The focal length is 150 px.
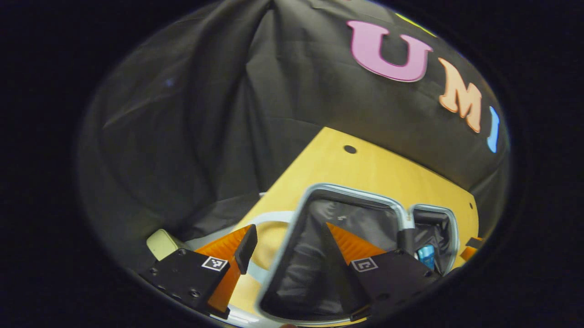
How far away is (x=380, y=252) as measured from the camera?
72 millimetres

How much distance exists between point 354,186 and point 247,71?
64.7cm

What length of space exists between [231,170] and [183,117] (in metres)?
0.423

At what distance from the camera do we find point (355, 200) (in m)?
0.271

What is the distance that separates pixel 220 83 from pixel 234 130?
267 mm

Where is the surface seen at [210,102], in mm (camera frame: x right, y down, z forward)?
(-305, -275, 438)

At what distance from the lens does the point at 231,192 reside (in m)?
0.812

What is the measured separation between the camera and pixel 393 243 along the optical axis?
0.194 metres

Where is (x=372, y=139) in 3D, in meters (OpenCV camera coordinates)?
(0.351, -0.135, 0.555)

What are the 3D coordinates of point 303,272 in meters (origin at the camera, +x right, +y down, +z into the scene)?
(0.018, 0.176, 0.160)

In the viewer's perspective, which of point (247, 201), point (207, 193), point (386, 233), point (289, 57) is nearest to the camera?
point (386, 233)

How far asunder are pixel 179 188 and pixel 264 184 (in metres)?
0.591

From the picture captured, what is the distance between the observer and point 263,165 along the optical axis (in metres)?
0.877

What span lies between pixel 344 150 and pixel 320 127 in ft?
0.604

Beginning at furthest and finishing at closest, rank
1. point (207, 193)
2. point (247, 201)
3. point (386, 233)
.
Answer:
point (247, 201) > point (207, 193) > point (386, 233)

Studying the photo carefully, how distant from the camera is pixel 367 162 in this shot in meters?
0.472

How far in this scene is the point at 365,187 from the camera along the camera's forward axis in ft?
1.228

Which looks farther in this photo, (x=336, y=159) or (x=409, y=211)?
(x=336, y=159)

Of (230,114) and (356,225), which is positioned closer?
(356,225)

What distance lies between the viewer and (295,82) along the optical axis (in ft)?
1.705

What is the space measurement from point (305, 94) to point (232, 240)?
2.034 feet

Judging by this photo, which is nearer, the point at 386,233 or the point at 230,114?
the point at 386,233

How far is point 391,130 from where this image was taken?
1.577 feet
